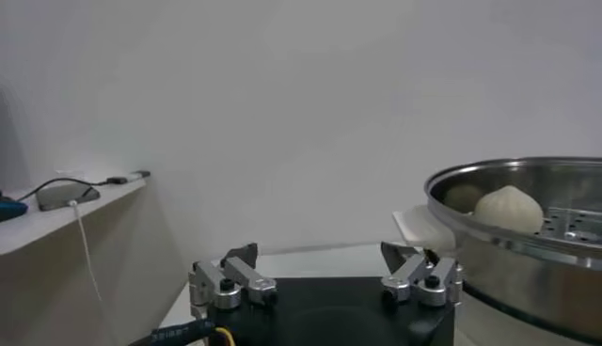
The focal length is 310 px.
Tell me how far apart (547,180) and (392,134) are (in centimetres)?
29.0

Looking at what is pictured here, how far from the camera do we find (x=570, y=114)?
64.3 cm

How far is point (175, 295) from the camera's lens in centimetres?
73.9

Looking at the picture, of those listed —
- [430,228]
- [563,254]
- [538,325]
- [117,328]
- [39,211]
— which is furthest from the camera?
[117,328]

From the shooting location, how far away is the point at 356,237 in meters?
0.708

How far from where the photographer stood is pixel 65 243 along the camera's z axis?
701 mm

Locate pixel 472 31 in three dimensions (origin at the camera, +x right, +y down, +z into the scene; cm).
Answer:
(33.4, -28.6, 60.6)

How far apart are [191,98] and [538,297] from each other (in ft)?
2.056

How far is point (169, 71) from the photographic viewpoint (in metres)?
0.621

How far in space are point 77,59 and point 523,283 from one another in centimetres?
79.6

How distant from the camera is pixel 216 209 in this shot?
2.265 ft

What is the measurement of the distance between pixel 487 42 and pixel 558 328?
1.872 ft

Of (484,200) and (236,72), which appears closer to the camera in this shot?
(484,200)

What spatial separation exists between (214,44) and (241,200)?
326mm

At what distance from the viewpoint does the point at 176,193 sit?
68.1 centimetres

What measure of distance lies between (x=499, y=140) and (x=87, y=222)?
926mm

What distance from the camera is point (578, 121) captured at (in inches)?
25.44

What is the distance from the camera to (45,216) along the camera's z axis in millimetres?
440

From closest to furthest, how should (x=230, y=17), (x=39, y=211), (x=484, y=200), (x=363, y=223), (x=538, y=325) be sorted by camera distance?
1. (x=538, y=325)
2. (x=484, y=200)
3. (x=39, y=211)
4. (x=230, y=17)
5. (x=363, y=223)

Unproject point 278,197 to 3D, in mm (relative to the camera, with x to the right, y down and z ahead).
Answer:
(-55, 48, 685)

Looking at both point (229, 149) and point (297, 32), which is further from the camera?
point (229, 149)

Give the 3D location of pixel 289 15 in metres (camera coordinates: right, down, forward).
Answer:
(-0.029, -0.312, 0.598)
